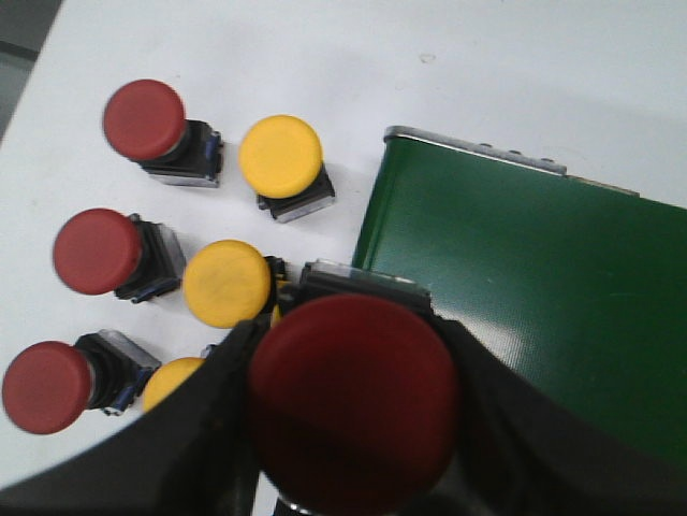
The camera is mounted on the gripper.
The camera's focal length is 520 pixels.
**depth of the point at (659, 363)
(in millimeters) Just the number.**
220

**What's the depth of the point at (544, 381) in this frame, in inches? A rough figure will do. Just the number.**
9

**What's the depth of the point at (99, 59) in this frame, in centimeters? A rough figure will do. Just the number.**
33

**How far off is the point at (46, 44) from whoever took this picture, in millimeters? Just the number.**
335

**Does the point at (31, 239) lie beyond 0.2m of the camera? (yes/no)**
Yes.

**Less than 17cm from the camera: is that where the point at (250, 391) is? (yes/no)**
Yes.

